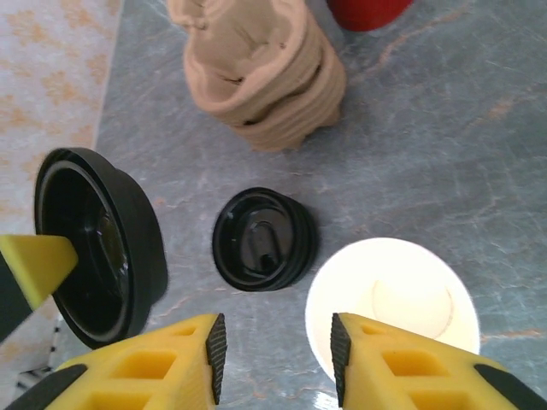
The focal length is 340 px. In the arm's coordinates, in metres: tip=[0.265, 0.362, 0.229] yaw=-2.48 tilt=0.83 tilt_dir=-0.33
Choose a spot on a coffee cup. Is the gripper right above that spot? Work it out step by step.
Coffee cup: at (391, 299)
Going straight down, the gripper lands at: (410, 293)
Error right in the image ≈ -0.015 m
Error up in the image ≈ -0.005 m
Image right, in the arm's axes = (cos(yaw), sin(yaw)) = (cos(-2.48), sin(-2.48)) = (-0.789, -0.614)
Image up, in the arm's axes = (-sin(yaw), cos(yaw)) = (0.614, -0.789)
Move = error right × image right + error up × image up = -0.015 × (-0.789, -0.614) + (-0.005) × (0.614, -0.789) = (0.009, 0.013) m
Goal = tip + move = (0.265, 0.362) + (0.009, 0.013) = (0.274, 0.375) m
Length of the move = √(0.009² + 0.013²) = 0.016 m
Lined up (within 0.02 m)? 0.016 < 0.02, so yes
